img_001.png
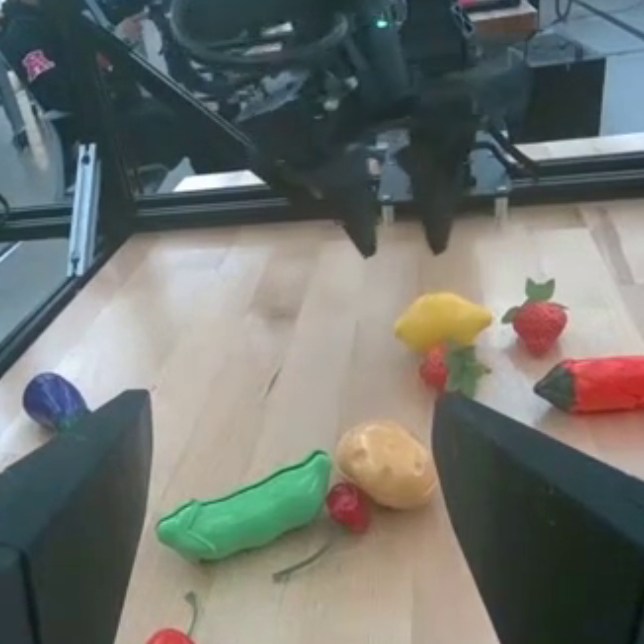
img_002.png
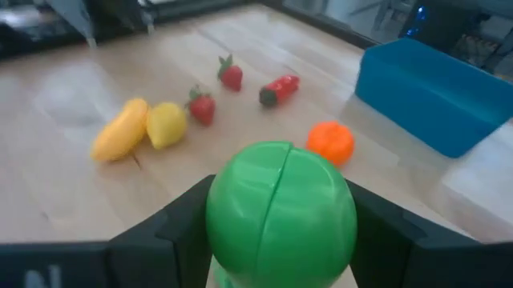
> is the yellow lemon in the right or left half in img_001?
right
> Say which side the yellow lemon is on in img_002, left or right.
left
